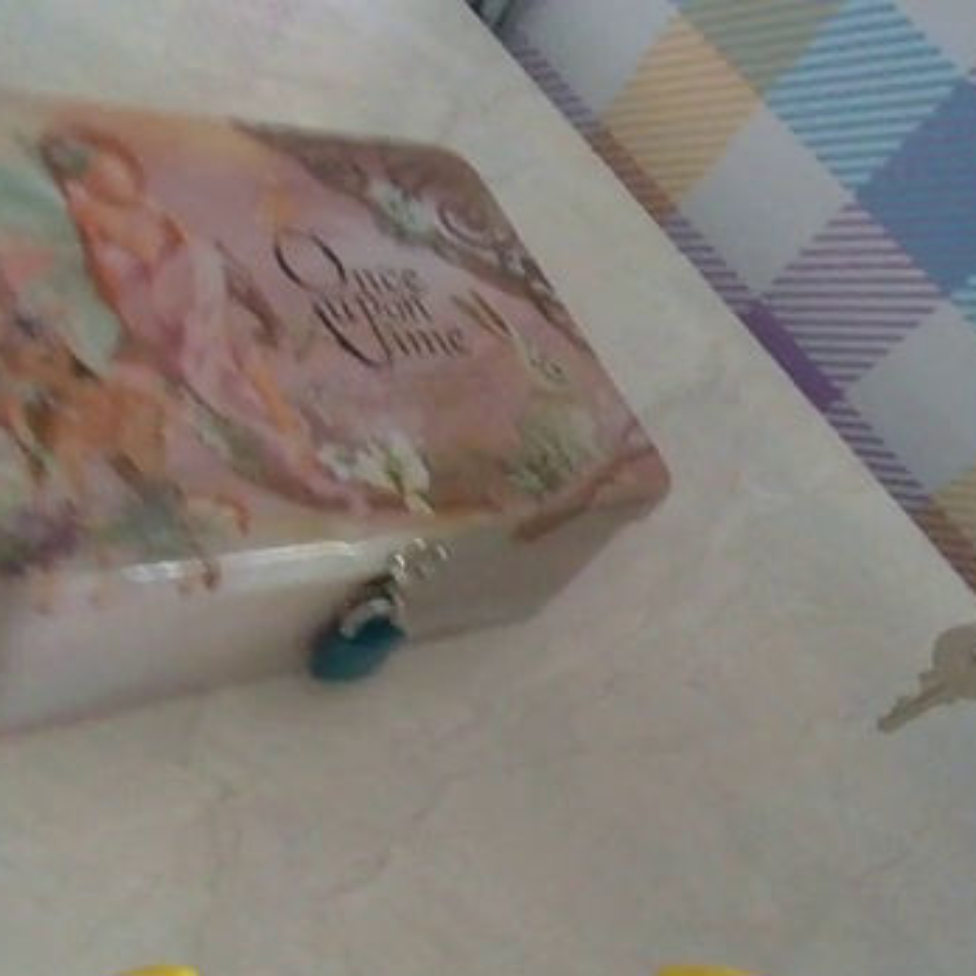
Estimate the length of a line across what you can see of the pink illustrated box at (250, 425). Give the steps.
Real size ≈ 19.0 cm
Edges: (181, 113), (303, 660)
Apparent size = √((303 - 181)² + (660 - 113)²) = 560 px
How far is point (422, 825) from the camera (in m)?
0.370
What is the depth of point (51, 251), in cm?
30.9
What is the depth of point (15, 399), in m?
0.274
